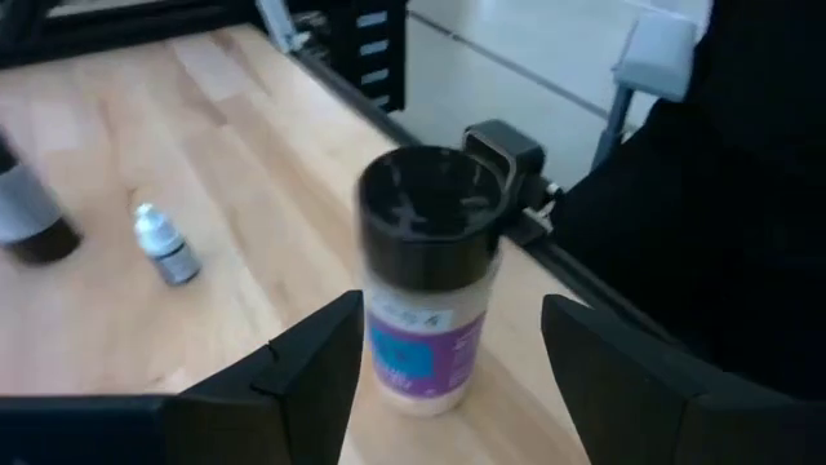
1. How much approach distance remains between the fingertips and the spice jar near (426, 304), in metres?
0.013 m more.
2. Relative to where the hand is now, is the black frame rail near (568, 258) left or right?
Looks like right.
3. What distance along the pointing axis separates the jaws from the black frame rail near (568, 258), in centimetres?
13.3 cm more.
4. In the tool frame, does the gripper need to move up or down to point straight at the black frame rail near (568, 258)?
You'd move down.
